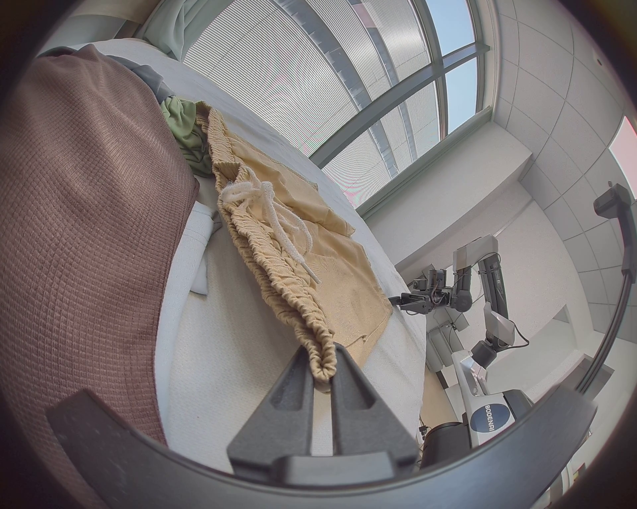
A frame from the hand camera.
* **pixel (x=176, y=311) depth from viewpoint:** 76 millimetres
* **Distance (pixel (x=396, y=141), pixel (x=462, y=319)):** 2399 millimetres
* **camera-to-pixel (x=338, y=116) distance:** 1198 millimetres
